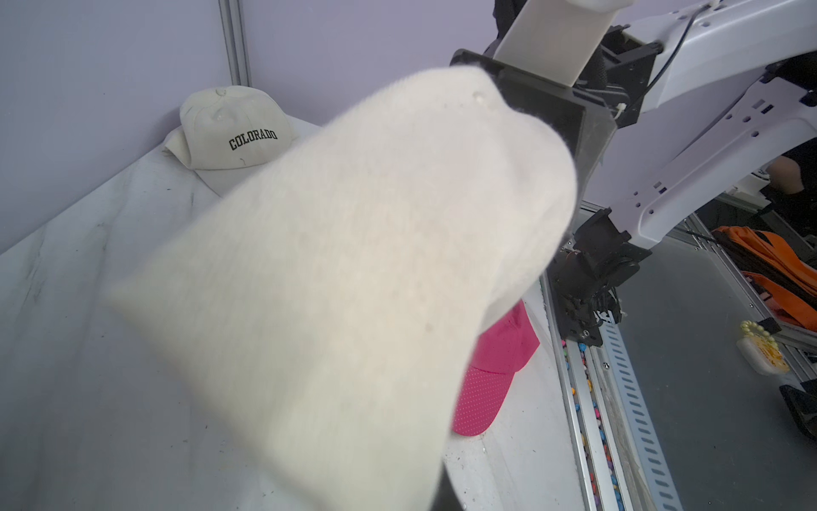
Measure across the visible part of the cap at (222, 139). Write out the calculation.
Actual span: about 17.6 cm
Edge pixels: (195, 171), (264, 92)
Apparent span = sqrt((264 - 195)^2 + (171 - 92)^2) = 105 px
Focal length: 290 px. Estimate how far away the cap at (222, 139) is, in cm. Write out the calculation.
Depth = focal length * actual span / apparent span = 290 * 17.6 / 105 = 48.6 cm
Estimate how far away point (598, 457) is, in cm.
36.3
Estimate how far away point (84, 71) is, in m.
0.37
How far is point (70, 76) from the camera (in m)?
0.36
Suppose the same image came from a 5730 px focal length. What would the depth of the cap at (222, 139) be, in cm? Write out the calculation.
Depth = focal length * actual span / apparent span = 5730 * 17.6 / 105 = 960.5 cm
